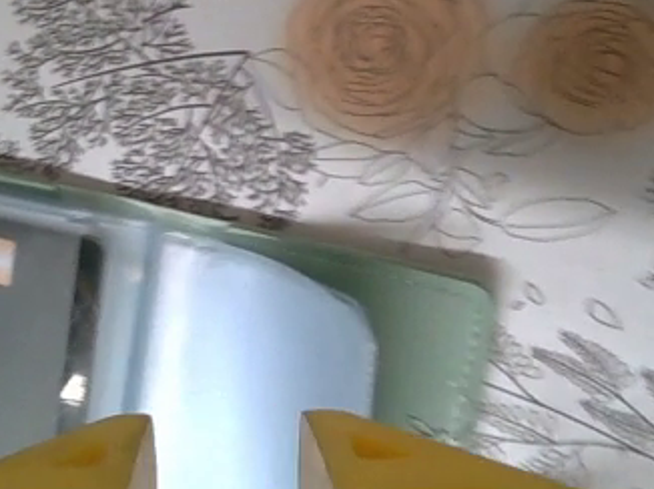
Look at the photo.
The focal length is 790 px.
Looking down the gripper's axis, how far ahead of the tips is the spot near <444, 333>? In mm, please. Number only. -> 61
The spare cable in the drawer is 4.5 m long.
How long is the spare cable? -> The spare cable is 4.5 m long.
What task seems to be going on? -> The gripper seems to be reaching toward a pale blue object, perhaps to grasp it.
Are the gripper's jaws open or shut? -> The gripper's jaws are open.
Does aligning the hand with the spot near <444, 333> involve moving right? -> Yes.
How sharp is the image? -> Soft and slightly blurry
